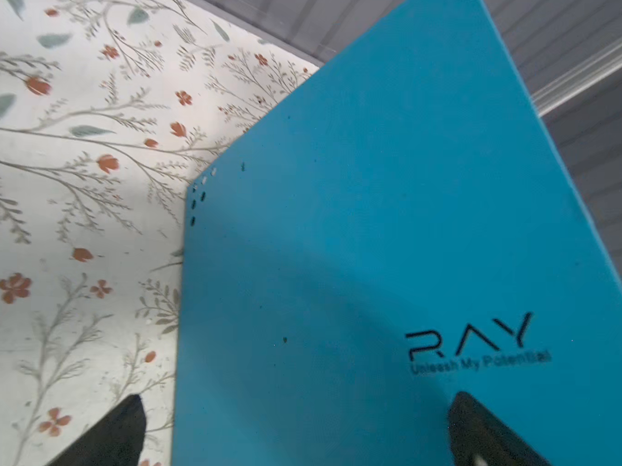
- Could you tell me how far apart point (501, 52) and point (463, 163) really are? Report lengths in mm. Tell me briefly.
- Straight line: 40 millimeters.
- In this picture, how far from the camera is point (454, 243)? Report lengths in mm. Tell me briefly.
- Point (454, 243) sits about 110 millimeters away.
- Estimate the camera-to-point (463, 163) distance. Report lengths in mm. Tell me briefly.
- About 113 millimeters from the camera.
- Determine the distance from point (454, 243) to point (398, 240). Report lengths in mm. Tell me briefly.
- Best guess: 21 millimeters.
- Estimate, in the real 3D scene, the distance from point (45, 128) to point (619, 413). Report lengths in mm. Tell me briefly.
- Estimated: 331 millimeters.
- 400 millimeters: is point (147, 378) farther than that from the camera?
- No.
